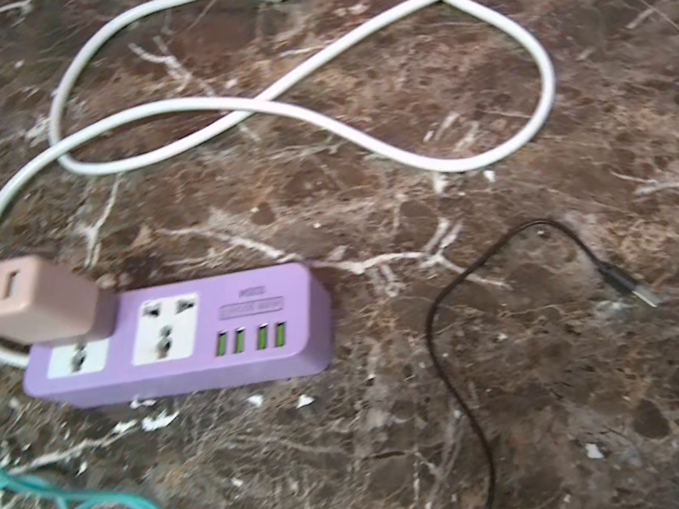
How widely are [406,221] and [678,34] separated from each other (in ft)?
0.688

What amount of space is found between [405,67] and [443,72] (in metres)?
0.028

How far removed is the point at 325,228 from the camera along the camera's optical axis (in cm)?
28.4

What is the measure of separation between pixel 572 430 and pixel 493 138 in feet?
0.563

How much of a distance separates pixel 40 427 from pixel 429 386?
0.233 meters

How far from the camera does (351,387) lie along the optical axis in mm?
232

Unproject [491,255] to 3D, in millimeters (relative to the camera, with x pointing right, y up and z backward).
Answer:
(87, 0, -239)

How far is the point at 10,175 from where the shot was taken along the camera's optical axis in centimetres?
40.2

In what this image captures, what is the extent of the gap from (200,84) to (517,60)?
9.34 inches

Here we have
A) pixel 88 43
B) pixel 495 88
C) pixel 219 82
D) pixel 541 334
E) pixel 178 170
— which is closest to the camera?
pixel 541 334

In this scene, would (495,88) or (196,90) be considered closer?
(495,88)

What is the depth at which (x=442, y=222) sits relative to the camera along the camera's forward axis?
0.258 m

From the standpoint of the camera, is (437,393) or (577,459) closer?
(577,459)

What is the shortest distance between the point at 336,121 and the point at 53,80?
270mm

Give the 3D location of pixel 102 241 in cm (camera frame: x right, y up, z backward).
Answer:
(-15.6, 0.5, -34.0)

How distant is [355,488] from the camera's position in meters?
0.208

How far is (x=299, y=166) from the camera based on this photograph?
0.314m

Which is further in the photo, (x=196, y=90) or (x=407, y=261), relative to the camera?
(x=196, y=90)

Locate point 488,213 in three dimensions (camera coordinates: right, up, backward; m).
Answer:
(0.089, 0.023, -0.251)

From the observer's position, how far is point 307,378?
0.244 m

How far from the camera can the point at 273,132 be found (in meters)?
0.335

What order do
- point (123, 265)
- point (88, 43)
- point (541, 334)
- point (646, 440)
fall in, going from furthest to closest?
point (88, 43) → point (123, 265) → point (541, 334) → point (646, 440)

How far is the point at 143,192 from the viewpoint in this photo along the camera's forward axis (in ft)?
1.143
